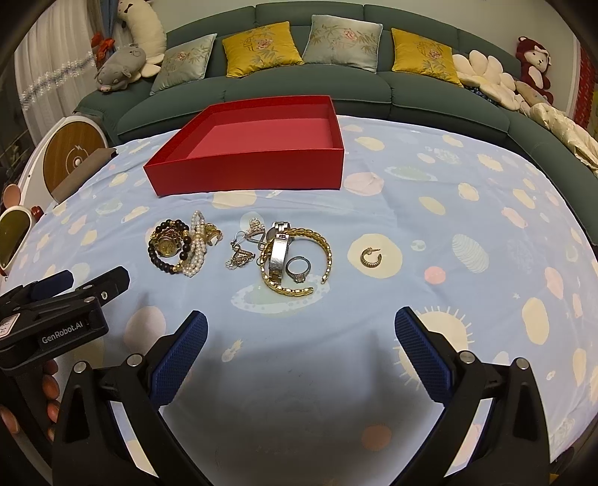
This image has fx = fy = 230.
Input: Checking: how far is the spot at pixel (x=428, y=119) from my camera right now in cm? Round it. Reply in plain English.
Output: Looks like 76 cm.
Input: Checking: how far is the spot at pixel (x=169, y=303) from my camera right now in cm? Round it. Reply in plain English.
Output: Looks like 17 cm.
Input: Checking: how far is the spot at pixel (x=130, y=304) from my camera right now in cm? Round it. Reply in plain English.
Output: Looks like 16 cm.
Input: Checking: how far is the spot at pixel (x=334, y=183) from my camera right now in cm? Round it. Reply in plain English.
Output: Looks like 25 cm.
